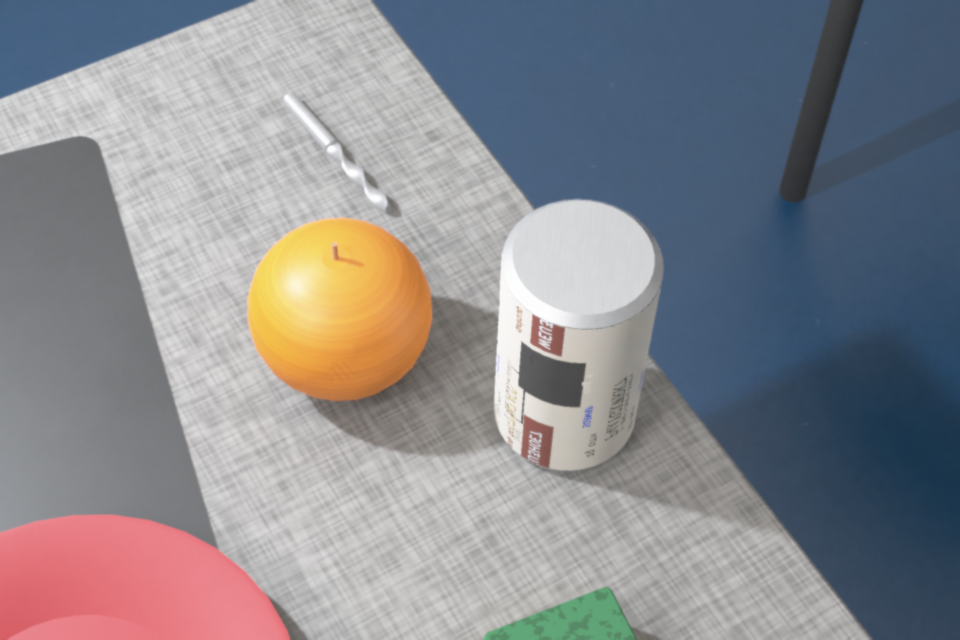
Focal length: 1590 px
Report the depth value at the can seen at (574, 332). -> 631 mm
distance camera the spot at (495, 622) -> 683 mm
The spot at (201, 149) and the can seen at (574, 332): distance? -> 289 mm
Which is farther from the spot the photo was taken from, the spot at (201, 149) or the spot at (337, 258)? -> the spot at (201, 149)
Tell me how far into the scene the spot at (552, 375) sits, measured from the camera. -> 660 mm
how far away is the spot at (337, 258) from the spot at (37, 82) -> 1090 mm
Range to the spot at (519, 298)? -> 636 mm
